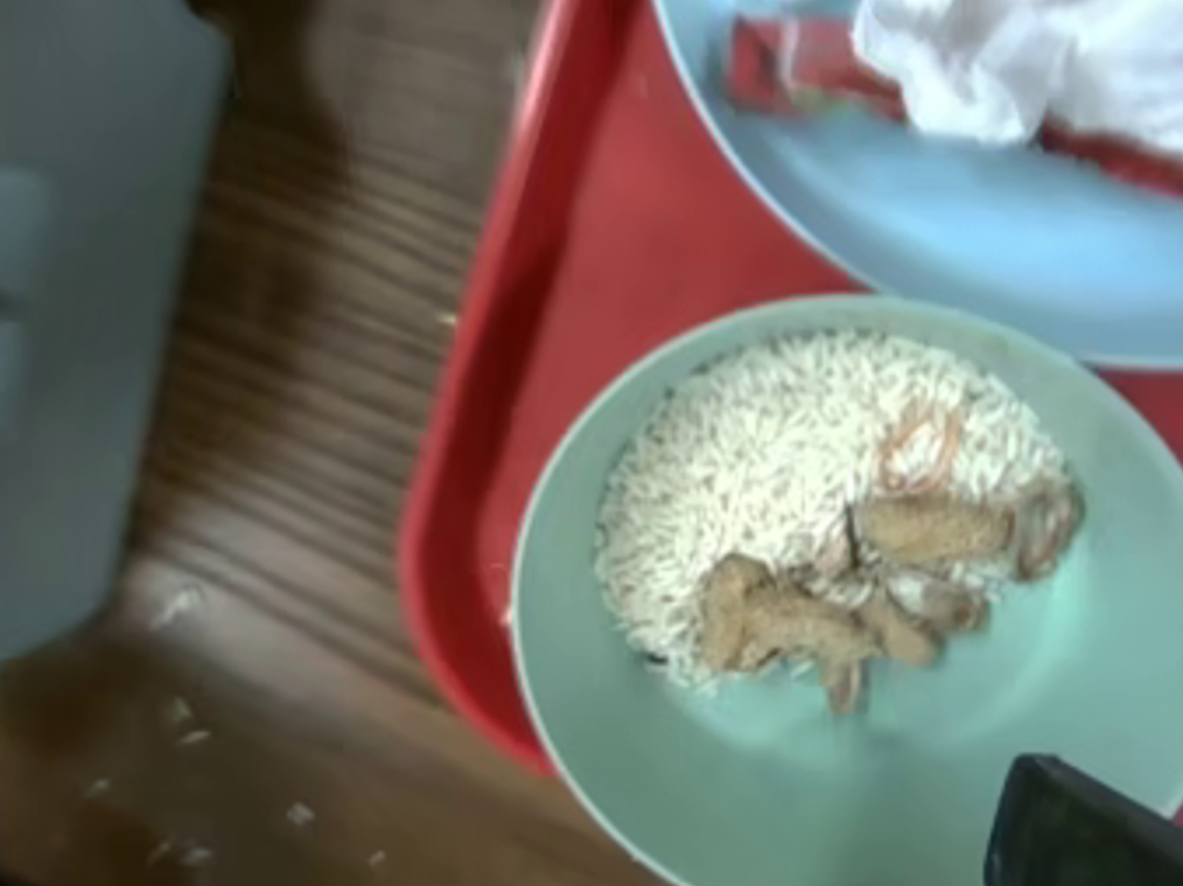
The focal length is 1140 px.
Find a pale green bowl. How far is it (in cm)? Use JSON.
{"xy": [799, 814], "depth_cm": 24.1}
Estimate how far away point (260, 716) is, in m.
0.297
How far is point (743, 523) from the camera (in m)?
0.236
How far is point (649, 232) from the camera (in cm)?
24.7
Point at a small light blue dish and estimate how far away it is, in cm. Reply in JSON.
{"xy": [1135, 274], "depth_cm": 21.4}
